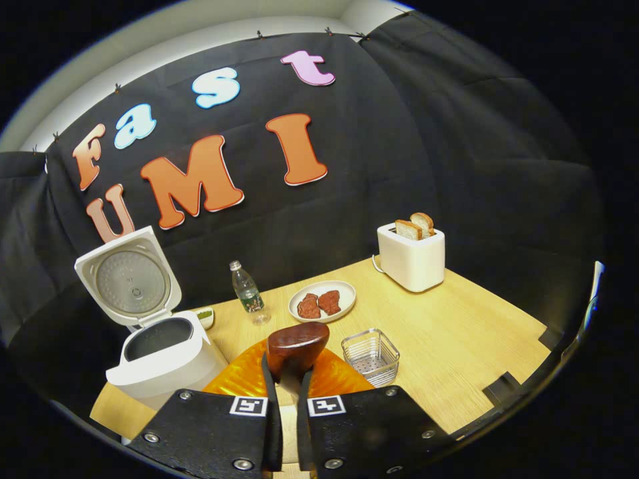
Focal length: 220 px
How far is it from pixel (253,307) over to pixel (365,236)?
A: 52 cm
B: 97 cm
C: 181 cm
A
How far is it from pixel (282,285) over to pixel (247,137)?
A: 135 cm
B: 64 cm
B
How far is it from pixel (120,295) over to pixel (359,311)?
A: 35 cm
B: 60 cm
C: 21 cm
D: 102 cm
B
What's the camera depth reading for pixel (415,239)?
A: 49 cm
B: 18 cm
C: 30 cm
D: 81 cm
A
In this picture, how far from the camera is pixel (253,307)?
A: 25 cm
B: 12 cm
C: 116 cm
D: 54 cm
D
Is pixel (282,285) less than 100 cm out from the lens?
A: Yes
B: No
A
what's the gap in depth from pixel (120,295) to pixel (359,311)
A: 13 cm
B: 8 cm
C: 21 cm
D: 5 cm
C
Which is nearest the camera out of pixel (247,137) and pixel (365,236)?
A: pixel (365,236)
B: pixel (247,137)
B
